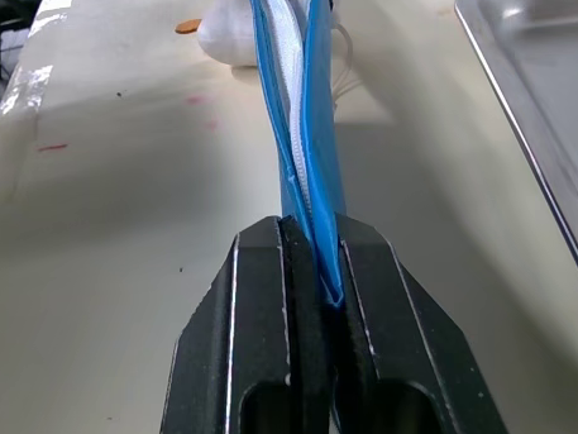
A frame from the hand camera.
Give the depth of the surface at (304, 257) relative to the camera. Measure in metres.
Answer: roughly 0.078 m
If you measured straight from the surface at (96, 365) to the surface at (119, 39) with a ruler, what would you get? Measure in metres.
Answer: roughly 0.260 m
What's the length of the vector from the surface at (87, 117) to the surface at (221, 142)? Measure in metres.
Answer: roughly 0.093 m
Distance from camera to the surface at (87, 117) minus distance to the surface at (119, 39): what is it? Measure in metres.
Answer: roughly -0.069 m
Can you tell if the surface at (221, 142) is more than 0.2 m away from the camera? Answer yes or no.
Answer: yes
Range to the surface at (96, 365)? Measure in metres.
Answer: roughly 0.163 m
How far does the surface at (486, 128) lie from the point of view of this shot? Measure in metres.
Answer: roughly 0.222 m
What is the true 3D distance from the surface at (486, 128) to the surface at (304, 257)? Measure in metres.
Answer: roughly 0.173 m
